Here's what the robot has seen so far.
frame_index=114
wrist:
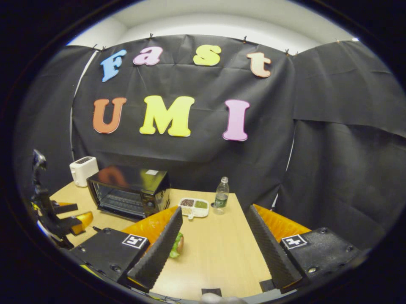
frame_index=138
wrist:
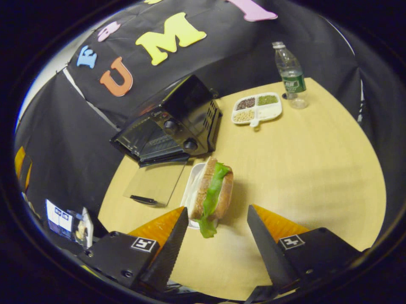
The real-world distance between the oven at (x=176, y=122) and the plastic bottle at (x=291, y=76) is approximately 312 mm.
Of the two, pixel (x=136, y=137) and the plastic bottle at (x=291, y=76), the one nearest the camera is the plastic bottle at (x=291, y=76).
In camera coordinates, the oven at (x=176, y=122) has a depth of 277 mm.
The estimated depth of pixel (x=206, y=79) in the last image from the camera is 597 mm.
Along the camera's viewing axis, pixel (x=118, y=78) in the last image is 652 mm out.
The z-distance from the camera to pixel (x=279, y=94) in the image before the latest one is 775 mm.
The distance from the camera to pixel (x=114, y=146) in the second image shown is 440 mm.
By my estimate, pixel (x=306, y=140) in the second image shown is 234 mm from the camera.
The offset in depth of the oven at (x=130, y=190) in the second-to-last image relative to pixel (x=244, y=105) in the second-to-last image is -346 mm.
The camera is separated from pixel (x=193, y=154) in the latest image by 366 mm.
